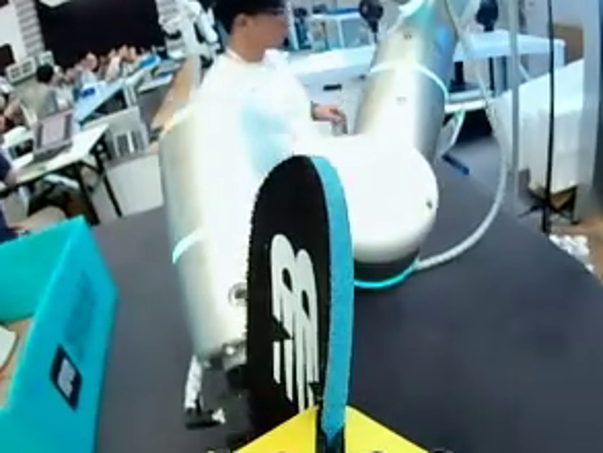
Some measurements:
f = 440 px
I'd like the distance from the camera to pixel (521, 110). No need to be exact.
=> Approximately 177 cm.
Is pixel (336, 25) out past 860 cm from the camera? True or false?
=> False.
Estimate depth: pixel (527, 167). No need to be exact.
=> Approximately 191 cm.
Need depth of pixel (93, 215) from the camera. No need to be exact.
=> Approximately 199 cm.
